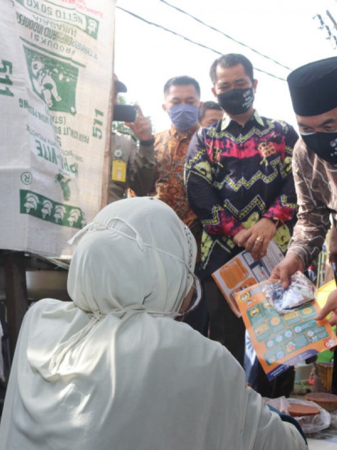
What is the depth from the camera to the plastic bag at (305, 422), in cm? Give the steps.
Edges: (264, 398), (330, 422)
Actual size across the line of sight ≈ 24.4 cm
Size in pixels = sqrt((330 - 264)^2 + (422 - 398)^2) = 70 px
Focal length ≈ 560 px
Depth = focal length * actual size / size in pixels = 560 * 24.4 / 70 = 195.2 cm
